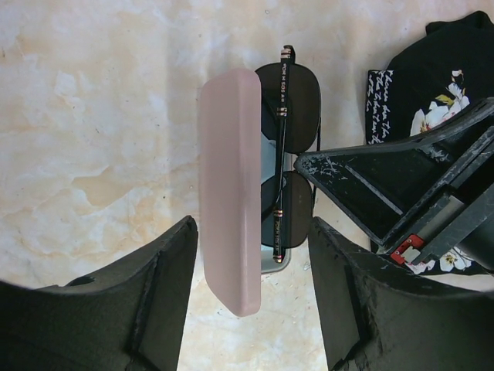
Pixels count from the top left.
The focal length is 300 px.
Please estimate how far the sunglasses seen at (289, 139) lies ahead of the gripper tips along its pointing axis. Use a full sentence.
Ignoring sideways offset, the sunglasses seen at (289, 139) are ahead of the fingertips along the gripper's pointing direction by 7.4 cm.
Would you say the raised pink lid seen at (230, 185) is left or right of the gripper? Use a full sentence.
To center on the raised pink lid seen at (230, 185), the arm must translate left.
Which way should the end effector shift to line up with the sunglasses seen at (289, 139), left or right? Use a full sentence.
To grasp the sunglasses seen at (289, 139), the jaws have to slide right.
